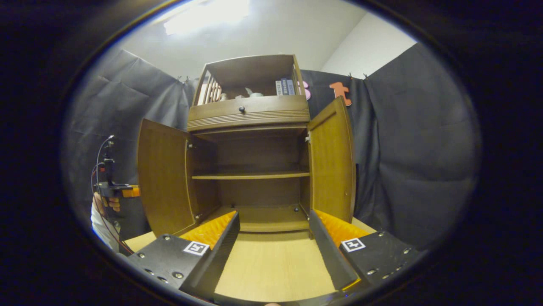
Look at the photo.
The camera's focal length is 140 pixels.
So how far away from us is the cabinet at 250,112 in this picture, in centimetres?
53.7 centimetres
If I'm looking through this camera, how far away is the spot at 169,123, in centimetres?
78.9 centimetres
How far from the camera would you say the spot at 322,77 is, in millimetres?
1058 millimetres
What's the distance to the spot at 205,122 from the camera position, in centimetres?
52.2 centimetres
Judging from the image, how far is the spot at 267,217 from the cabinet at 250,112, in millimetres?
654 millimetres
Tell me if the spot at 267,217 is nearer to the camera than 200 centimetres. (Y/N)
Y
